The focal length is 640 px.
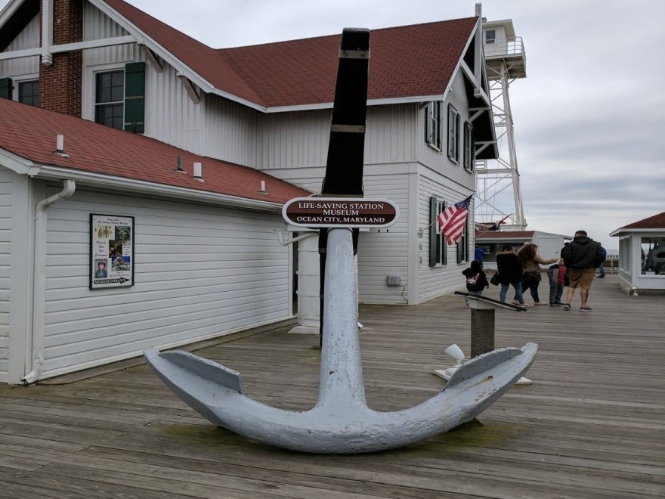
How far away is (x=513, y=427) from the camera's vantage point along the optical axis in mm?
5242

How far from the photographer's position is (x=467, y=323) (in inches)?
484

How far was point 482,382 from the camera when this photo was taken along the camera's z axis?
15.2 feet

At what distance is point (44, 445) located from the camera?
473cm

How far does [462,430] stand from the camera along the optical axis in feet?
16.8

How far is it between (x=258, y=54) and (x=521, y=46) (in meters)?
22.4

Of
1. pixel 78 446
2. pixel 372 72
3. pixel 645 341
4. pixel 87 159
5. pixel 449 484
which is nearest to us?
pixel 449 484

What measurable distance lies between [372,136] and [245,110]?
3.30 m

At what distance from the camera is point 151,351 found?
15.4 feet

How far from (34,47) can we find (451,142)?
456 inches

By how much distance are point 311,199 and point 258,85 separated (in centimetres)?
1304

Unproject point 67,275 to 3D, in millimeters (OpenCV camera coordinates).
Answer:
(-3015, 297, 7281)

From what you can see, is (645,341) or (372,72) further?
(372,72)

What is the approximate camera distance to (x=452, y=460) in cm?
444

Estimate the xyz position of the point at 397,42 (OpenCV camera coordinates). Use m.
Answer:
(1.85, -5.84, 18.06)

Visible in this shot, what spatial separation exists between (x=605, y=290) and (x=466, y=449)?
1876 cm

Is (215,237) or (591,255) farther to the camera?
(591,255)

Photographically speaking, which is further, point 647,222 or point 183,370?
point 647,222

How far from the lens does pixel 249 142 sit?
16.7 m

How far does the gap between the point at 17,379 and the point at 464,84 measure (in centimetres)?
1707

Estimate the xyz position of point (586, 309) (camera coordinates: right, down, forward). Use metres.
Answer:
(5.79, 1.37, 14.58)

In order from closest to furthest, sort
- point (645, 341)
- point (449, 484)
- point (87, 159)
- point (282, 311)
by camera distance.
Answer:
1. point (449, 484)
2. point (87, 159)
3. point (645, 341)
4. point (282, 311)

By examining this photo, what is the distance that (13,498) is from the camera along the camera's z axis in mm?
3742
